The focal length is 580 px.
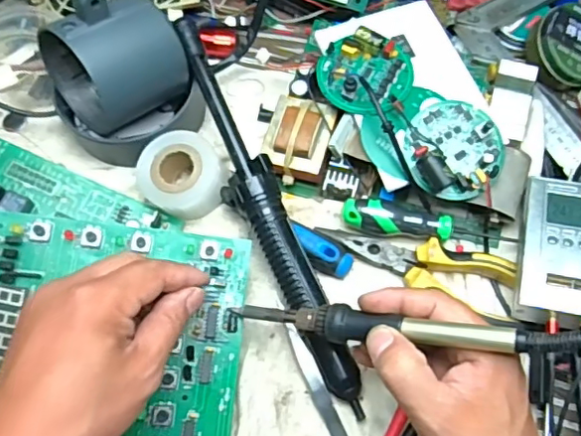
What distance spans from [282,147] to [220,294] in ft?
0.379

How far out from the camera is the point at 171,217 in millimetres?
441

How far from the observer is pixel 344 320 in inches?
13.35

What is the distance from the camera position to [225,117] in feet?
1.409

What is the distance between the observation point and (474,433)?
29.2cm

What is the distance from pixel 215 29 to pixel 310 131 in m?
0.142

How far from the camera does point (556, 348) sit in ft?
0.921

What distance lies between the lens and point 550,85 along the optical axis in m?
0.491

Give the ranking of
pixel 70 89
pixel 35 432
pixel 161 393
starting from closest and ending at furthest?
1. pixel 35 432
2. pixel 161 393
3. pixel 70 89

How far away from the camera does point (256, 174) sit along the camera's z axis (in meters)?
0.407

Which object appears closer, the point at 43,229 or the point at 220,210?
the point at 43,229

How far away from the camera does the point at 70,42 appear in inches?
15.30

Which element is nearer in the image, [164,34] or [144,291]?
[144,291]

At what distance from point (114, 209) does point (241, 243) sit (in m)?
0.104

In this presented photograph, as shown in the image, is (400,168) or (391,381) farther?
(400,168)

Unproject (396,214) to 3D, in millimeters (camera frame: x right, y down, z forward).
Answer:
(77, -3, 420)

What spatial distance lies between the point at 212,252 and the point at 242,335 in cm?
5.9

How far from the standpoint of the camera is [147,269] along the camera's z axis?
0.318m

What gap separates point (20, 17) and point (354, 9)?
27.5 centimetres

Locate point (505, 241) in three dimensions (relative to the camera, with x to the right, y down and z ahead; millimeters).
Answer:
(159, 18, 421)

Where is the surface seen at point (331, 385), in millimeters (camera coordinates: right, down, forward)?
(27, 110, 381)

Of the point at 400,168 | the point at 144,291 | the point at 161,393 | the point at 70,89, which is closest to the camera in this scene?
the point at 144,291

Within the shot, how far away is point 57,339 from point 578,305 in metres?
0.298
